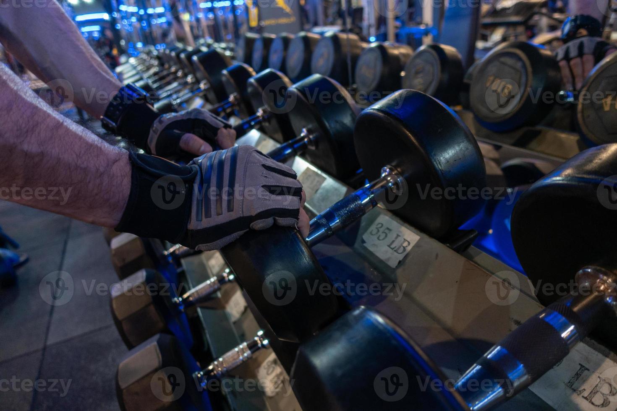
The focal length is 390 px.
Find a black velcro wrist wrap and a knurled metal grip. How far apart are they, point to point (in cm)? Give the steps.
Black velcro wrist wrap: pixel (158, 198), depth ≈ 36.6 cm
Knurled metal grip: pixel (232, 358), depth ≈ 49.8 cm
Gap across the image ≈ 20.6 cm
Depth gap = 49.8 − 36.6 = 13.2 cm
Straight-line distance = √(gap across the image² + depth gap²) = √(20.6² + 13.2²) = 24.5 cm
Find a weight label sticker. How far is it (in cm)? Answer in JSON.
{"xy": [389, 240], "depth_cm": 51.6}
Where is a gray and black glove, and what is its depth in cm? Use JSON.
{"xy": [210, 197], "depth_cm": 37.9}
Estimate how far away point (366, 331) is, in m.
0.281
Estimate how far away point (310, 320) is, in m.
0.383
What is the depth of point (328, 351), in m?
0.277
